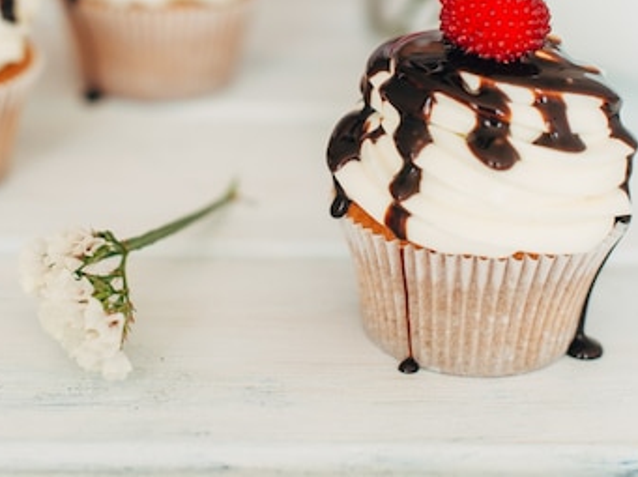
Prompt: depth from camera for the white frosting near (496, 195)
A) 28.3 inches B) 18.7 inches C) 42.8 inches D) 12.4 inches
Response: B

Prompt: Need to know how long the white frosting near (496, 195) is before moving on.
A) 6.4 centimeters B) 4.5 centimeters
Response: A

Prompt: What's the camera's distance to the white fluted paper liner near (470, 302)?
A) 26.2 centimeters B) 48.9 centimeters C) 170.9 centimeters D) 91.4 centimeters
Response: B

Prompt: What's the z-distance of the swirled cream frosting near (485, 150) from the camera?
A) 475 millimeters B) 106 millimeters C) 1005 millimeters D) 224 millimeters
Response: A

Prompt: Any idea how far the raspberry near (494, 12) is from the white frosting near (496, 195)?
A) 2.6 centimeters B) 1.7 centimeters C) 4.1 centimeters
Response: C

